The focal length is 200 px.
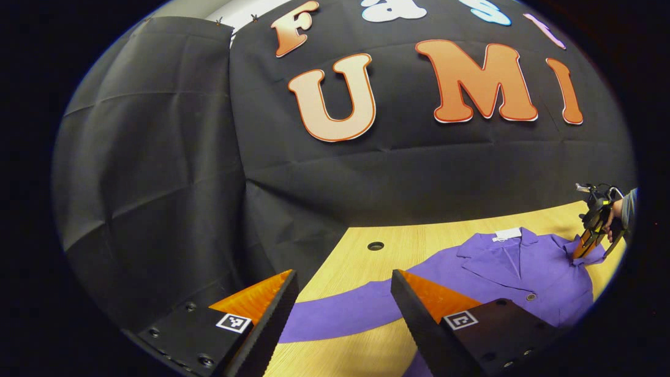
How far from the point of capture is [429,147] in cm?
56.4

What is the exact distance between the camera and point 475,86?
39.9 centimetres

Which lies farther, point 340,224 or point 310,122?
point 340,224

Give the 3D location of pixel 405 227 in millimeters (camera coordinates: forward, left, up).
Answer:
(737, -281, -178)

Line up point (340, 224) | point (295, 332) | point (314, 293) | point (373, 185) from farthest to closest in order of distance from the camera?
1. point (340, 224)
2. point (373, 185)
3. point (314, 293)
4. point (295, 332)

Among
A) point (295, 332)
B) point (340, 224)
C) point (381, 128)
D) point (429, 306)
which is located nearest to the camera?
point (429, 306)

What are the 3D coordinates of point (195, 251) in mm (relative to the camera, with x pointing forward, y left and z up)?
(559, 522, -262)

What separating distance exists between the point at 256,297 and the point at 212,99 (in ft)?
2.927

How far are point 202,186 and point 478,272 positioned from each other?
950 millimetres

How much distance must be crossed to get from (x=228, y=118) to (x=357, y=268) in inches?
33.98

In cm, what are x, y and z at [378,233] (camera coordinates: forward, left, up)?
(73.7, -16.8, -20.1)

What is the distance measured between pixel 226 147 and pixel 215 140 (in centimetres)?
6.7

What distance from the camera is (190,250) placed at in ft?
1.766

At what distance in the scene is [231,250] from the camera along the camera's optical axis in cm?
71.6

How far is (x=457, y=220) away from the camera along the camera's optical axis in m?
0.648

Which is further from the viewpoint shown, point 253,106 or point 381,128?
point 253,106

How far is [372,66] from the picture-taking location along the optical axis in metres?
0.506

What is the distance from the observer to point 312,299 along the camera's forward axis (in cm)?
42.7

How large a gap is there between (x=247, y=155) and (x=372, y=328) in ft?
2.854

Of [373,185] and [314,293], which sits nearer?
[314,293]

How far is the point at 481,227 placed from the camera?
55.8 cm

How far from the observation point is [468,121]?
47.2 cm

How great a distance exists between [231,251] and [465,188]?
0.958 m
